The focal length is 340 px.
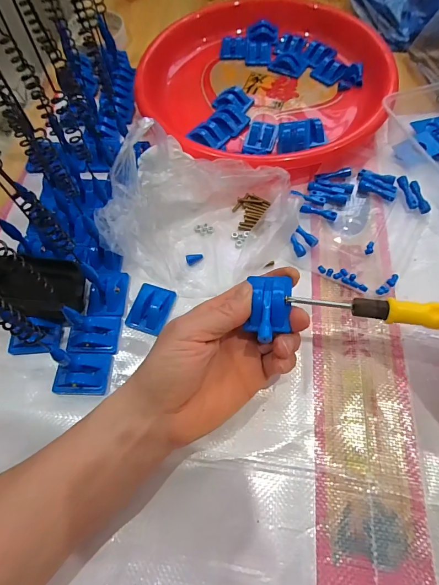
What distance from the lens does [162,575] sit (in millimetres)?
227

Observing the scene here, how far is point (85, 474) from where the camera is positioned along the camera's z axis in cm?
21.2

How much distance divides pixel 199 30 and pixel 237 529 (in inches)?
22.27

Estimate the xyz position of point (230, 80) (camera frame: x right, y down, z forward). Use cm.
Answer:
(1.4, -27.9, 44.1)

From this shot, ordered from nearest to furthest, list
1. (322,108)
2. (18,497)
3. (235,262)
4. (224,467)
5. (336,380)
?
(18,497) → (224,467) → (336,380) → (235,262) → (322,108)

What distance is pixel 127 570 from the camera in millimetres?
229

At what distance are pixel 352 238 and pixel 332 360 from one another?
126 mm

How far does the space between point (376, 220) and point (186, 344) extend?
24.1 centimetres

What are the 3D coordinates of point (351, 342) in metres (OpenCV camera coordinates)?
(0.112, 0.043, 0.286)

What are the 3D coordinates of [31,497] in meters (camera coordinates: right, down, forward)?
(-0.115, 0.126, 0.206)

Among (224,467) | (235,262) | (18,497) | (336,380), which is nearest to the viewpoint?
(18,497)

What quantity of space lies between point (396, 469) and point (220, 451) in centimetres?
12.8

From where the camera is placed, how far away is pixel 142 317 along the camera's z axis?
29.9cm

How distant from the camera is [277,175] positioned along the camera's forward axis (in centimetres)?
33.7

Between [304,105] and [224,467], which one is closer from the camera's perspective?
[224,467]

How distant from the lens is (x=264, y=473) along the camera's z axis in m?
0.247

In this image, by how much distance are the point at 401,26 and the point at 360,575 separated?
0.594 meters

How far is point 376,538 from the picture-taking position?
0.227 meters

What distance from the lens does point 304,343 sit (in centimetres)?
29.0

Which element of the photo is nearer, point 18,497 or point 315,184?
point 18,497

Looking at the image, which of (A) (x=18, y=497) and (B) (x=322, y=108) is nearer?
(A) (x=18, y=497)

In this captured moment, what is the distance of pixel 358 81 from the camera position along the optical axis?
42.0 centimetres

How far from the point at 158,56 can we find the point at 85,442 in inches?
17.53
